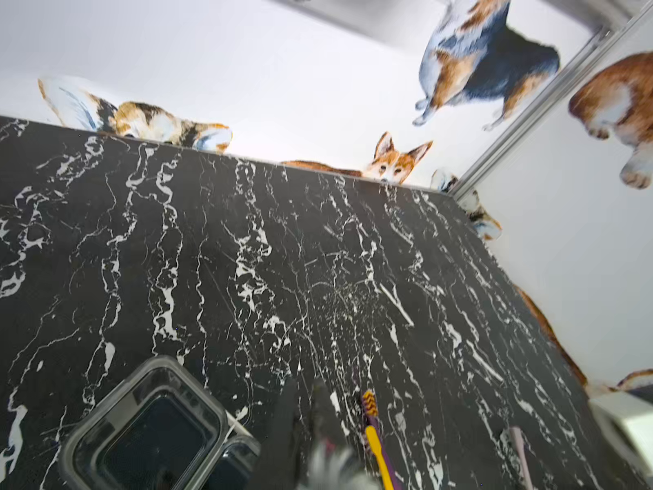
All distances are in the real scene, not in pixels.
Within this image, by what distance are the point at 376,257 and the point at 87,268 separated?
0.43 metres

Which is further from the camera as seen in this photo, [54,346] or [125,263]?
[125,263]

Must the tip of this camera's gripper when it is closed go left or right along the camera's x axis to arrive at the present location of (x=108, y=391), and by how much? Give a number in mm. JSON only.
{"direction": "left", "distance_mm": 202}

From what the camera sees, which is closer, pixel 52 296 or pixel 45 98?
pixel 52 296

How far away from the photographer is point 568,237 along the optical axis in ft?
2.03

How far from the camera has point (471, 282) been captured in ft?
1.95

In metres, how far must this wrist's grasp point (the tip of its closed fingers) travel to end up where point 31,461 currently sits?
0.28

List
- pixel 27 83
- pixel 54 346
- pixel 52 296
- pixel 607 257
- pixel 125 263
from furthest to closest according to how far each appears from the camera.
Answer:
1. pixel 607 257
2. pixel 27 83
3. pixel 125 263
4. pixel 52 296
5. pixel 54 346

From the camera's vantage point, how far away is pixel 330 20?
1.423ft

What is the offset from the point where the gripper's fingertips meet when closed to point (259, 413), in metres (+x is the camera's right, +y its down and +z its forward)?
(-0.066, 0.122, 0.199)

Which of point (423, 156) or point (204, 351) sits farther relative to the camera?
point (423, 156)

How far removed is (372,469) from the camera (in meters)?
0.31

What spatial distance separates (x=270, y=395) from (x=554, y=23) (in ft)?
2.50

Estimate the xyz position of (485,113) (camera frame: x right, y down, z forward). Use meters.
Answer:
(0.364, -0.284, 0.658)

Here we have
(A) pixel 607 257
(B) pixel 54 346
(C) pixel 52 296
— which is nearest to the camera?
(B) pixel 54 346

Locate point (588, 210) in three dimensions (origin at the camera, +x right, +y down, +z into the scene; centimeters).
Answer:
(52.4, -6.5, 59.4)

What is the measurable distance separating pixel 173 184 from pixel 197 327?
22.6cm

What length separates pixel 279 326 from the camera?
361 mm

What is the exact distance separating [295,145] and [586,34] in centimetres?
60.2

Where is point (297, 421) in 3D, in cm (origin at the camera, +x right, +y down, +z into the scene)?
(-0.8, 4.6, 7.7)

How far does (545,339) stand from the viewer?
0.58 meters

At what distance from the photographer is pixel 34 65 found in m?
0.36

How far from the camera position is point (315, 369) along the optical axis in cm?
34.9

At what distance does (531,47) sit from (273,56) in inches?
19.90

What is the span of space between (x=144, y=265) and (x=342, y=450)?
34.9 cm

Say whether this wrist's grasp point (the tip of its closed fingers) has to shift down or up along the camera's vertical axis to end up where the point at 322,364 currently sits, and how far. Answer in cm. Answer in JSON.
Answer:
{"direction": "down", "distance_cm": 9.6}

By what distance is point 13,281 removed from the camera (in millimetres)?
261
